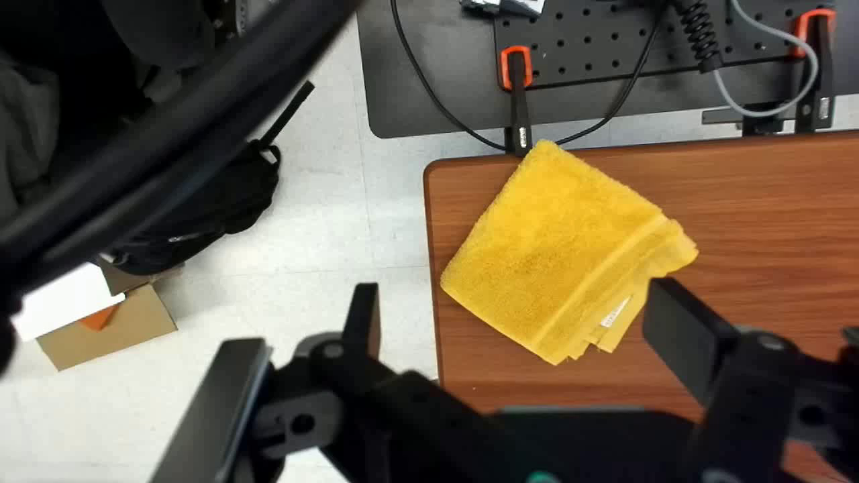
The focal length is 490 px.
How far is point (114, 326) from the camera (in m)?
1.432
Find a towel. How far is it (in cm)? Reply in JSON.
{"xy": [550, 247], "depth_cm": 46.1}
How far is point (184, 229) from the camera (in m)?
1.199
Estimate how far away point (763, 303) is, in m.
0.475
